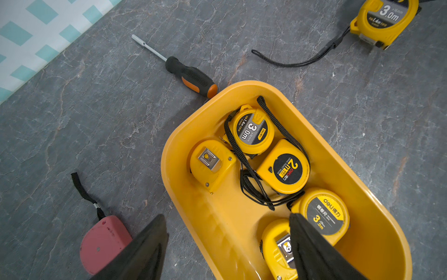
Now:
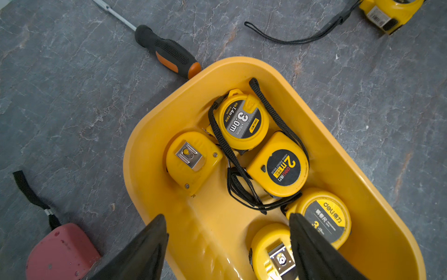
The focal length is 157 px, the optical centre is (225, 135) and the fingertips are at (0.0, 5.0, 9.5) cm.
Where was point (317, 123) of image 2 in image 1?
[313, 131]
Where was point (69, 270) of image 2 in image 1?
[113, 252]
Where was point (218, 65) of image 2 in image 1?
[232, 88]
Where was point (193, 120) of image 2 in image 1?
[211, 130]
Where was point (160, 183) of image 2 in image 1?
[185, 183]
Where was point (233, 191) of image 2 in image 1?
[245, 190]
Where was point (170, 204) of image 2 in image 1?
[193, 200]
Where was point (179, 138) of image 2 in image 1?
[200, 145]
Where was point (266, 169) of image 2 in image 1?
[273, 170]
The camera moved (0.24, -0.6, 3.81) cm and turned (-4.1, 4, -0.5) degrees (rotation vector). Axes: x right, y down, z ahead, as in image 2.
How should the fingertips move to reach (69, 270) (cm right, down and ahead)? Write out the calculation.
Same point in image 1: (113, 252)
Lens distortion: small
With the camera's turn undone = (113, 252) rotated by (4.1, -4, 0.5) degrees = (101, 240)
Parallax in x = 101 − 69 = 32 px
Pixels from centre = 101 − 225 = -124 px
Depth = (focal length × move right − pixels from centre × move ahead) ÷ parallax = (157 × 0.24 − (-124) × 3.81) ÷ 32 = (37.68 − (-472.44)) ÷ 32 = 510.12 ÷ 32 = 15.9 cm
Right of the camera ≈ -15.9 cm
Down from the camera ≈ 12.8 cm
From the fingertips = (right, down, depth) − fingertips = (-15.9, 12.8, 15.9) − (0.0, 5.0, 9.5) = (-15.9, 7.8, 6.4) cm
Would closing now pinch that exact spot? no
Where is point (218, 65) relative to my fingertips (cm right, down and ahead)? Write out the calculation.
Same point in image 1: (232, 88)
Lens distortion: small, but non-square pixels can throw off triangulation
Estimated depth ≈ 14.2 cm
Right of the camera ≈ -0.7 cm
Down from the camera ≈ -5.9 cm
From the fingertips = (right, down, depth) − fingertips = (-0.7, -5.9, 14.2) − (0.0, 5.0, 9.5) = (-0.7, -10.9, 4.7) cm
Would closing now pinch that exact spot? no
